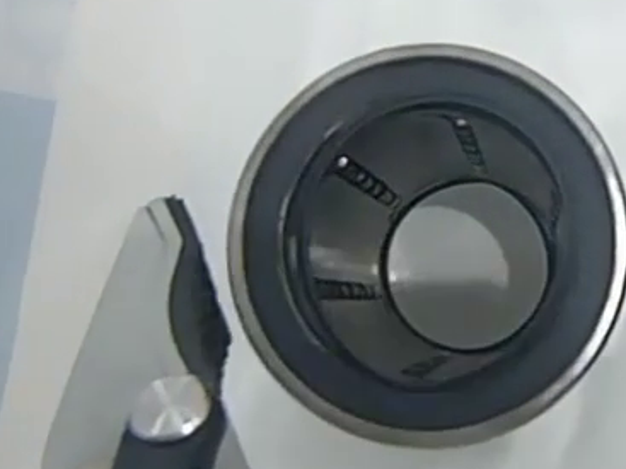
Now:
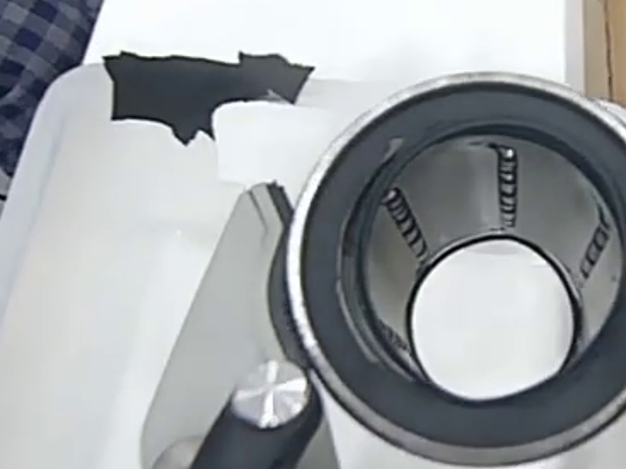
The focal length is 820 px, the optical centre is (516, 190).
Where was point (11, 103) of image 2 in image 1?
out of view
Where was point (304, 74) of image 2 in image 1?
out of view
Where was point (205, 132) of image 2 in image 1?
out of view
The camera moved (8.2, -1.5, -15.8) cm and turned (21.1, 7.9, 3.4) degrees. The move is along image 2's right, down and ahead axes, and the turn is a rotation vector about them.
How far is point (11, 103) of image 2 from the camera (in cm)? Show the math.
In image 1: out of view, so can't triangulate
Estimated depth ≈ 48.0 cm
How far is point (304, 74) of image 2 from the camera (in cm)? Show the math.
In image 1: out of view, so can't triangulate
Estimated depth ≈ 26.4 cm
